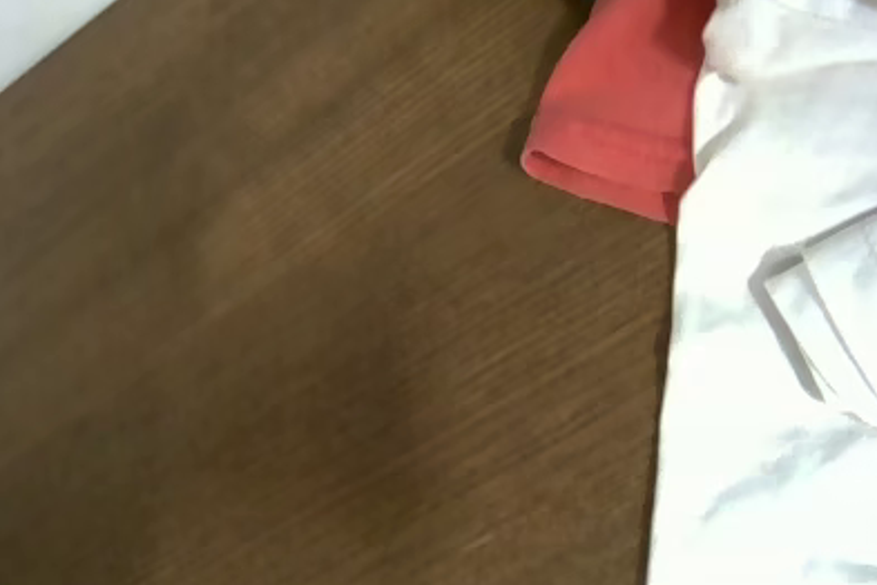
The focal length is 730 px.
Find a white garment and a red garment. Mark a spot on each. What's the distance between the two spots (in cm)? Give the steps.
White garment: pixel (853, 356), depth ≈ 16.9 cm
Red garment: pixel (619, 110), depth ≈ 20.3 cm
Difference across the image ≈ 8.3 cm
Depth difference = 20.3 - 16.9 = 3.4 cm
Total distance = sqrt(difference across the image^2 + depth difference^2) = sqrt(8.3^2 + 3.4^2) = 9.0 cm
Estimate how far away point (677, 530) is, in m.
0.184
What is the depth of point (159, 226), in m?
0.264
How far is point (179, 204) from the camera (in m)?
0.263
